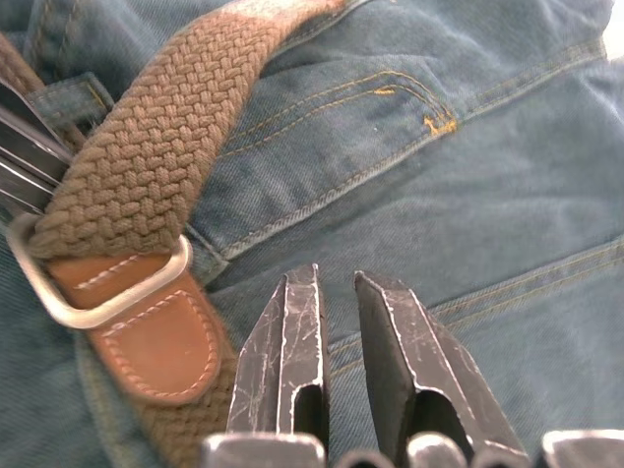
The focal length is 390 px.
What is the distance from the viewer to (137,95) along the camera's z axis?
0.109 meters

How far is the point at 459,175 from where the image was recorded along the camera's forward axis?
0.179 meters

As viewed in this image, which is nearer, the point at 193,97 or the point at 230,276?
the point at 193,97

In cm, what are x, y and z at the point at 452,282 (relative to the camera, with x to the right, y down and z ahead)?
(6.0, 2.1, 16.5)

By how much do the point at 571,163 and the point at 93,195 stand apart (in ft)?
0.705

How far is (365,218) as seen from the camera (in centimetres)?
15.6

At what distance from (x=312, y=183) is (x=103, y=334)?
88mm

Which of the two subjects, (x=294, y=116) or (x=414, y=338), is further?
(x=294, y=116)

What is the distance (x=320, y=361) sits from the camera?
61 mm

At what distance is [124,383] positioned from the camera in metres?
0.108

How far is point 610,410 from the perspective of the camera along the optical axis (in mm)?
167

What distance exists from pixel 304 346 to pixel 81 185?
7.4cm

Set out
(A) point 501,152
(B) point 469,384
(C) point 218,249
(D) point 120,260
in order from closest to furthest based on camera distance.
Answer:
(B) point 469,384 → (D) point 120,260 → (C) point 218,249 → (A) point 501,152

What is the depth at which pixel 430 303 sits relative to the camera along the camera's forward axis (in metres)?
0.160

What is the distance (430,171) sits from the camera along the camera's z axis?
17.4 cm

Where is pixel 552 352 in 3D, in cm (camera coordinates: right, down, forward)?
(10.6, 5.2, 16.9)

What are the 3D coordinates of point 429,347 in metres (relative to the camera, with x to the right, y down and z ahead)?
(0.020, 0.019, 0.066)

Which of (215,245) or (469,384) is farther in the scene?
(215,245)

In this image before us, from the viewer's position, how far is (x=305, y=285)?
0.079m

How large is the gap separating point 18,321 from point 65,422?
0.033m

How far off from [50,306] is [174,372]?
38 millimetres

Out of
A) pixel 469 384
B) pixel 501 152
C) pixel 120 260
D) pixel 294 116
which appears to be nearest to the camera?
pixel 469 384

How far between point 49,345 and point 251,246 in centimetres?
6.8
